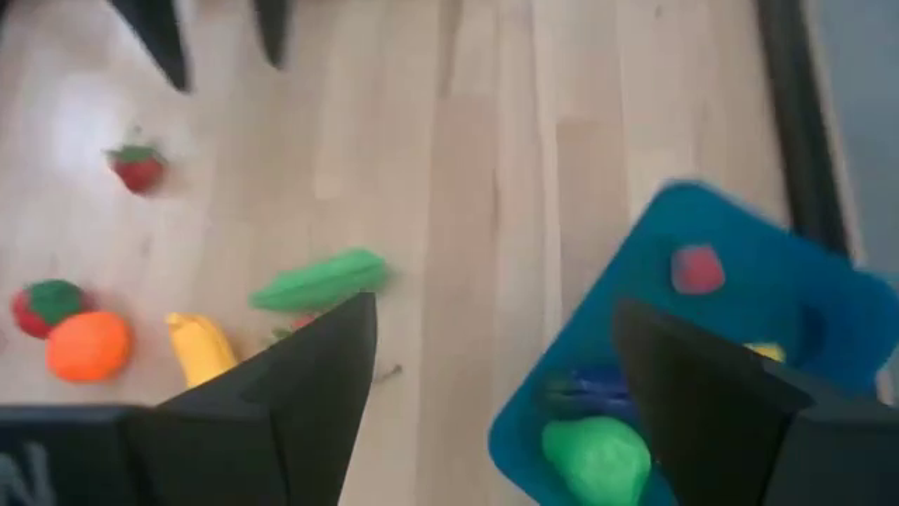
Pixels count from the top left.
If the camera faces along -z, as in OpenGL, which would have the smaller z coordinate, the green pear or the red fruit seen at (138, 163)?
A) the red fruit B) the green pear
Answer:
A
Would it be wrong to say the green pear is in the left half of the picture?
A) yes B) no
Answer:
A
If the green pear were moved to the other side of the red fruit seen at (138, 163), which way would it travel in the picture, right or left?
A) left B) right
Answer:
A
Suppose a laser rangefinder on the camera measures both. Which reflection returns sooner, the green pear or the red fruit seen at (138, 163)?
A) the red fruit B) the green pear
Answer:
B
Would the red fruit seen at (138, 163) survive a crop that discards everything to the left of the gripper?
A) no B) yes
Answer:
A
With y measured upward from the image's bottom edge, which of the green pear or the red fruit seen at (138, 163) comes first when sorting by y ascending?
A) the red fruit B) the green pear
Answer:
B
